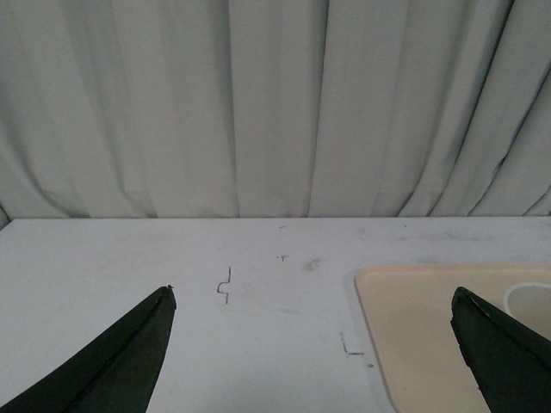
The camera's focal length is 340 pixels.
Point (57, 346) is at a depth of 380 mm.
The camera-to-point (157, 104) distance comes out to 458 mm.
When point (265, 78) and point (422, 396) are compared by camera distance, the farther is point (265, 78).
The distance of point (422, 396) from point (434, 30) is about 425 mm.
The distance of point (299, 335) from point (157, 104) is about 346 mm.
